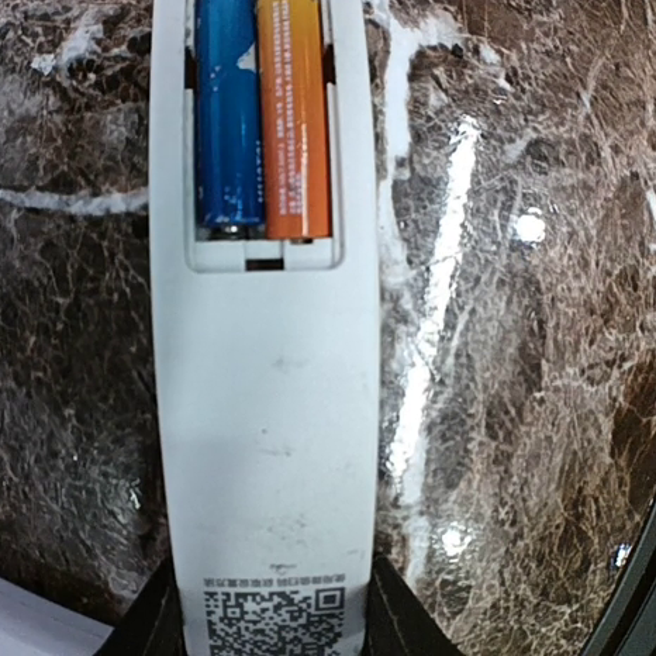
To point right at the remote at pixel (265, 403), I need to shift 0.2 cm to the left and 4.6 cm up.
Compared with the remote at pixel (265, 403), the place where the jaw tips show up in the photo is lower.
